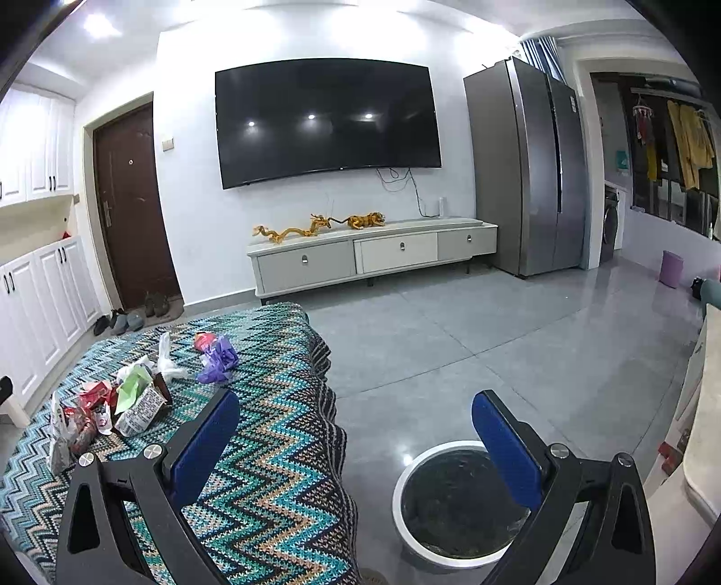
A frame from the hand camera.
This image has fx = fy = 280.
### Depth-wise, pixel (206, 196) or pixel (495, 427): which comes first?
pixel (495, 427)

### What's the camera depth reading for pixel (528, 300) (m)?
1.45 m

### Work out how far pixel (206, 196) is from pixel (426, 167). Measure in m.
1.48 m

